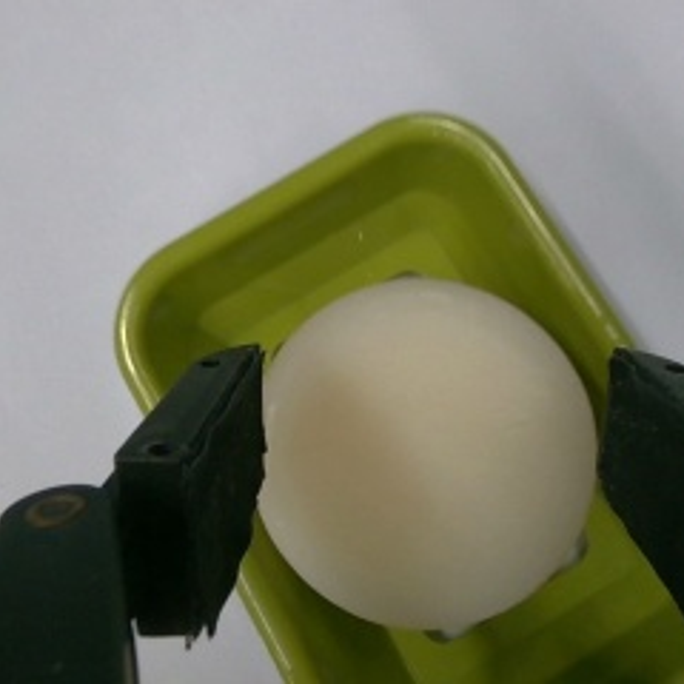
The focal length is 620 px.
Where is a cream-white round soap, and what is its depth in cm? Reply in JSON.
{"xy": [428, 426], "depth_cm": 11.2}
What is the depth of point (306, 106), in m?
0.171
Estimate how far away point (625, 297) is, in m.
0.158
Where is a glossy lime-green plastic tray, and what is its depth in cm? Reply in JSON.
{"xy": [411, 200], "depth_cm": 14.9}
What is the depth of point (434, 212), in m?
0.150
